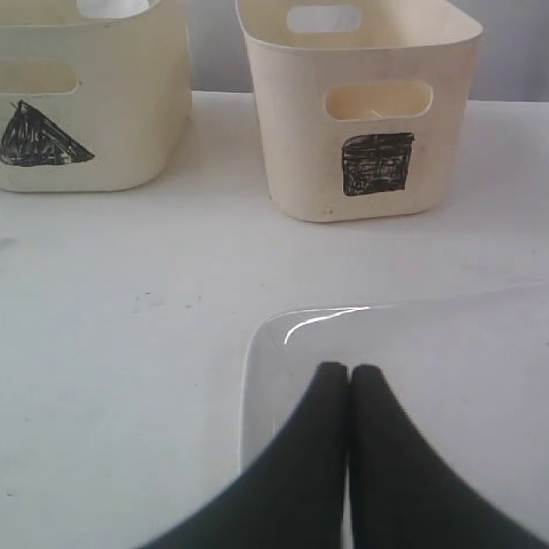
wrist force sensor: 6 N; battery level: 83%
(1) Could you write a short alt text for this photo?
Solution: Two cream bins marked with black scribbled shapes stand on a white table behind a clear, flat item, with dark gripper fingers in front.
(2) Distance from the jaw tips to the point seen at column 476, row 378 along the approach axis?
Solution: approx. 0.191 m
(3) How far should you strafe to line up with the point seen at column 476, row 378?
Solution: right: 0.080 m
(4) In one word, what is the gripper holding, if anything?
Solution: Nothing
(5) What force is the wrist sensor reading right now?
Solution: 6 N
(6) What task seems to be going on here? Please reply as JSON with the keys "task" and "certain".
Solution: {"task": "possibly sorting items into bins marked with different shapes", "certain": false}
